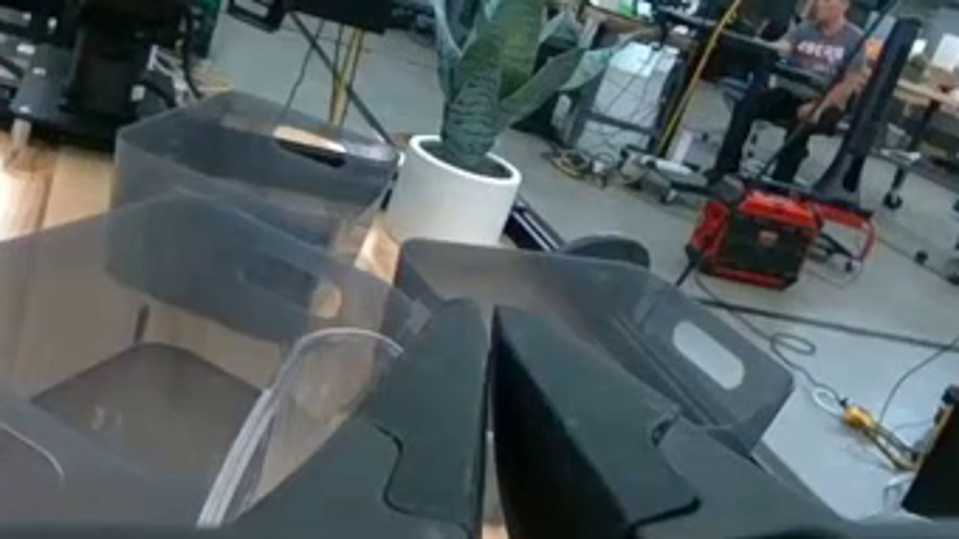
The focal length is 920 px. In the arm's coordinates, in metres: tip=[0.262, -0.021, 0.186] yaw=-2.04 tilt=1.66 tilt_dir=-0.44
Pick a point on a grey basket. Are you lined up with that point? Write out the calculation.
Grey basket: at (162, 340)
Going straight down, the gripper lands: below the picture
Error right in the picture ≈ -0.084 m
Error up in the picture ≈ 0.343 m
Picture right, in the arm's axes = (cos(yaw), sin(yaw)) = (cos(-2.04), sin(-2.04)) = (-0.452, -0.892)
Picture up, in the arm's axes = (-sin(yaw), cos(yaw)) = (0.892, -0.452)
Move = error right · picture right + error up · picture up = -0.084 · (-0.452, -0.892) + 0.343 · (0.892, -0.452) = (0.344, -0.080) m
New position = tip + move = (0.262, -0.021) + (0.344, -0.080) = (0.606, -0.101) m
Distance to move = √(0.344² + (-0.080)²) = 0.353 m
Lined up (within 0.02 m)? 0.353 ≥ 0.02, so no
